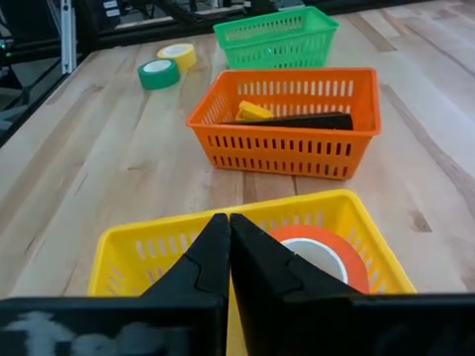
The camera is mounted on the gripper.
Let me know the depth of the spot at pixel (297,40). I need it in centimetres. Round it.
41

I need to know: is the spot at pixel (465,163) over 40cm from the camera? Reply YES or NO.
NO

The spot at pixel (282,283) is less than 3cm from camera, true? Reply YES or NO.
NO

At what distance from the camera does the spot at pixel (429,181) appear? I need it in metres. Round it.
0.27

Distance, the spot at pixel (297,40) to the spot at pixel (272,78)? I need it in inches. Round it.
4

